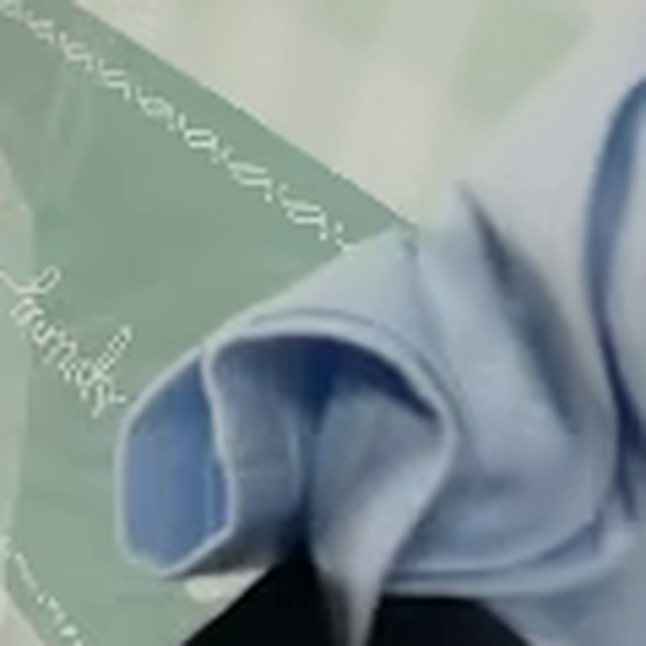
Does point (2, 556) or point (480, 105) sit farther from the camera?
Point (2, 556)
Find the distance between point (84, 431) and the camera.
55.2 cm
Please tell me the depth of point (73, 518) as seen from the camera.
56.0 cm
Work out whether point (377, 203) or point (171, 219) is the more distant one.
Point (171, 219)
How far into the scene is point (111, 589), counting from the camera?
53.7 cm
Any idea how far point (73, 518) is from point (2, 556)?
7.7 cm
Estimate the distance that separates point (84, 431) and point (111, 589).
7.0 cm
